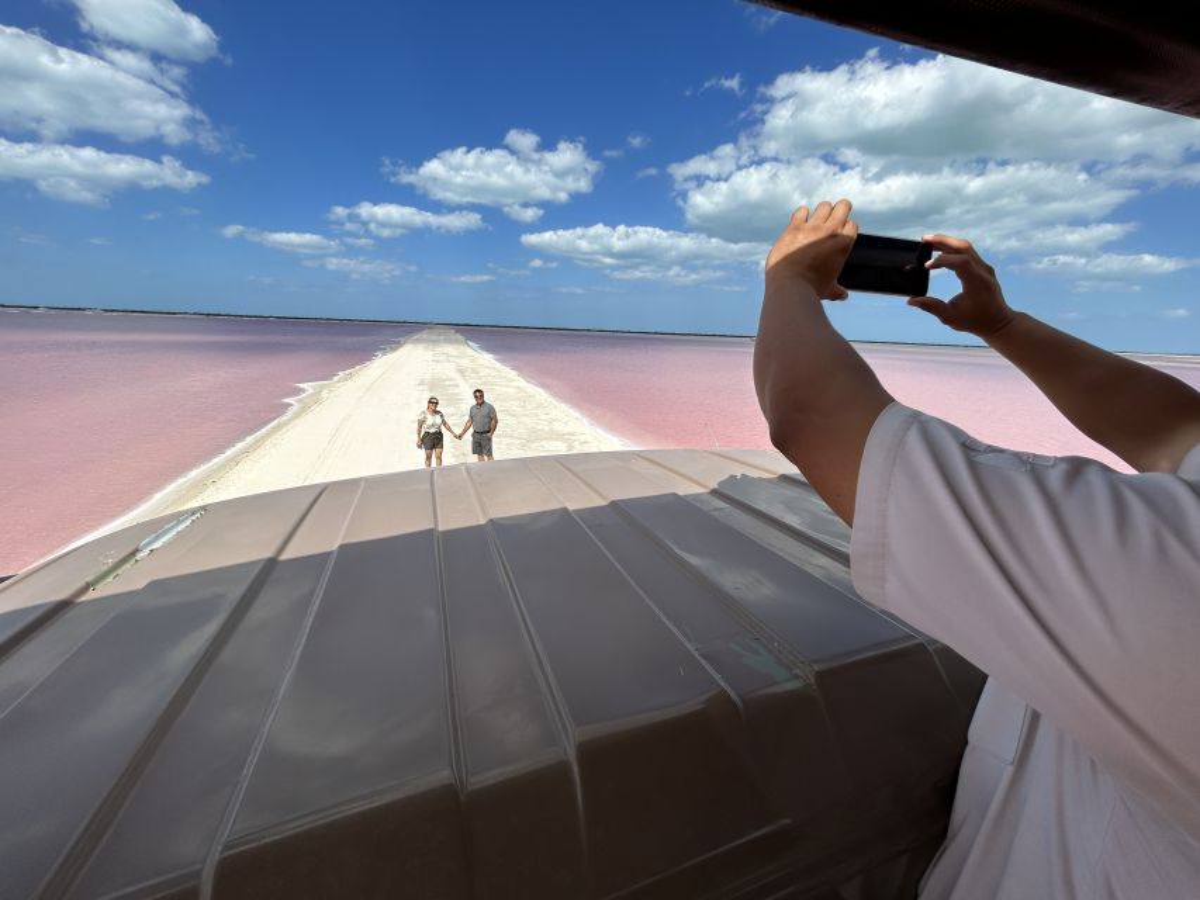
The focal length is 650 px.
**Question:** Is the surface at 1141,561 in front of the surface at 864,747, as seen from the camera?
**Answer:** Yes.

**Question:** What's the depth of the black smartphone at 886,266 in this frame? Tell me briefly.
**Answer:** I'd estimate 35.7 inches.

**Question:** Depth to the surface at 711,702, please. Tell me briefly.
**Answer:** Its depth is about 31.0 inches.

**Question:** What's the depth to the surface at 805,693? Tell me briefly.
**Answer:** About 32.6 inches from the camera.

